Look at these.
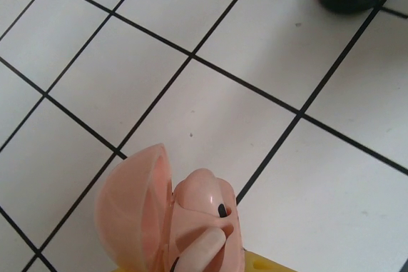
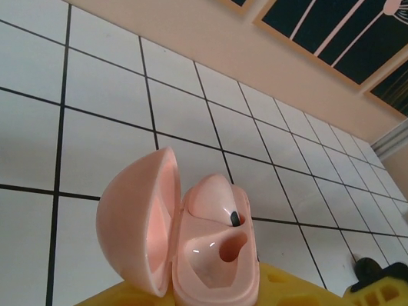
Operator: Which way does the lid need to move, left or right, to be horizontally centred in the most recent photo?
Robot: right
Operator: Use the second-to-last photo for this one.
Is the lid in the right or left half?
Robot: left
